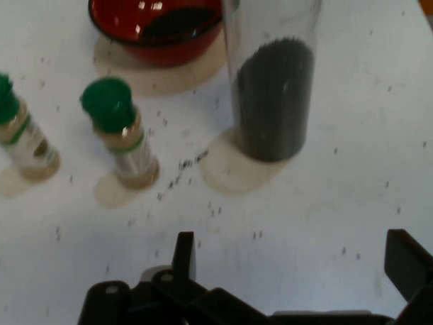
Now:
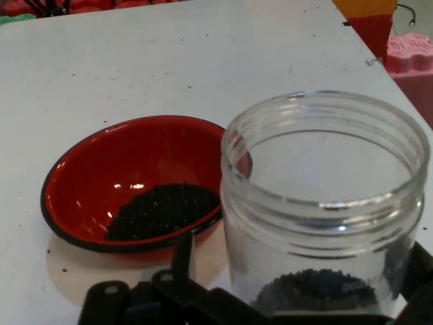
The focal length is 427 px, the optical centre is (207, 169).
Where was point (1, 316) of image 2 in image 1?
[69, 100]
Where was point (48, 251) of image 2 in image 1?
[94, 59]
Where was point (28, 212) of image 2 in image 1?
[72, 32]
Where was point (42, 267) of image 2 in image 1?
[92, 69]
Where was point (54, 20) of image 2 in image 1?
out of view
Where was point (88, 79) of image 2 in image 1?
out of view
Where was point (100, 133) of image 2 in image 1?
out of view
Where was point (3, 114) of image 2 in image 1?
out of view
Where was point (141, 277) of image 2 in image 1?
[164, 73]
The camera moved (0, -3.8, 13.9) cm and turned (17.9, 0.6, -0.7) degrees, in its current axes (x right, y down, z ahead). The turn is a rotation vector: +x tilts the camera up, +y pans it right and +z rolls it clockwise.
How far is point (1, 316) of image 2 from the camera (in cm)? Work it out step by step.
Same point in image 1: (69, 100)
Lens distortion: small
Without the rotation = (69, 100) rotated by (-17.9, -0.6, 0.7) degrees = (64, 233)
Parallax in y = 233 - 316 = -83 px
Pixels from centre = 233 - 169 = 64 px
Depth = (focal length * move down - pixels from centre * move ahead) / parallax = (427 * (-3.8) - 64 * 13.9) / (-83) = (-1622.6 - 889.6) / (-83) = -2512.2 / (-83) = 30.3 cm
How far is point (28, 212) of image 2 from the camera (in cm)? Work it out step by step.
Same point in image 1: (72, 32)
Lens distortion: small
Without the rotation = (72, 32) rotated by (-17.9, -0.6, 0.7) degrees = (75, 168)
Parallax in x = 75 - 28 = 47 px
Pixels from centre = 75 - 207 = -132 px
Depth = (focal length * move right - pixels from centre * move ahead) / parallax = (427 * 0 - (-132) * 13.9) / 47 = (0 - (-1834.8)) / 47 = 1834.8 / 47 = 39.0 cm
